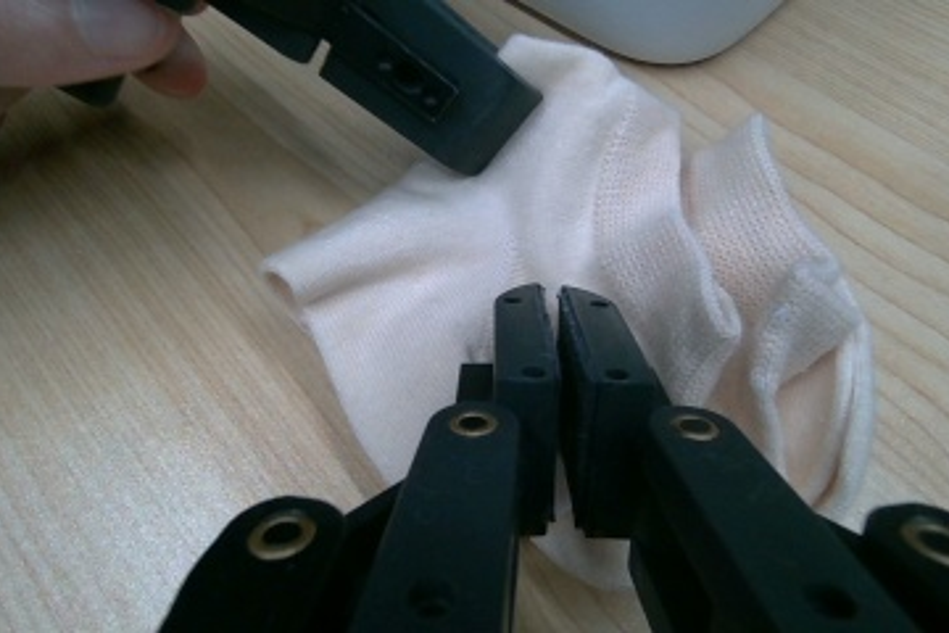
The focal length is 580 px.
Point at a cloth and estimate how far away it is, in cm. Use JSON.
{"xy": [618, 217], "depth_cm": 10.3}
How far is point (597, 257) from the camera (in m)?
0.102
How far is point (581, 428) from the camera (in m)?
0.073
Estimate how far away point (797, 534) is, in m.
0.051
